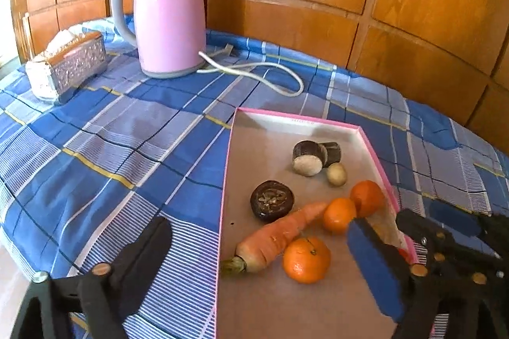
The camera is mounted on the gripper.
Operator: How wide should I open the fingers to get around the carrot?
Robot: 2.6 cm
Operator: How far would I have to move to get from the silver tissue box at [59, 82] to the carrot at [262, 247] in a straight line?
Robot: 45.7 cm
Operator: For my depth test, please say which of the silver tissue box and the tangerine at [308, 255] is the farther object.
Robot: the silver tissue box
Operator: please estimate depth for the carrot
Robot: 18.0 cm
